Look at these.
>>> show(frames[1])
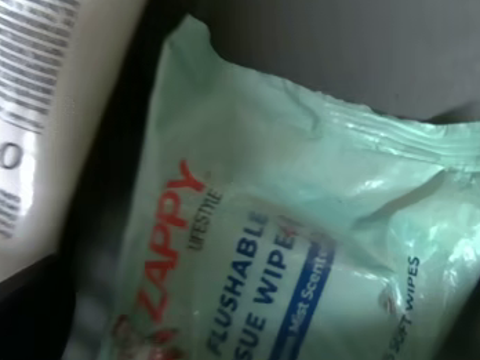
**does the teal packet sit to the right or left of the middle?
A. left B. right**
B

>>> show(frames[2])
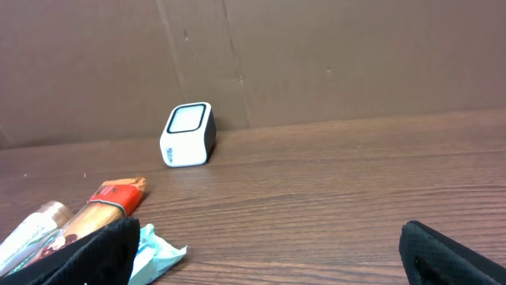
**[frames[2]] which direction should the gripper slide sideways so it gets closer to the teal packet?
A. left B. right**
A

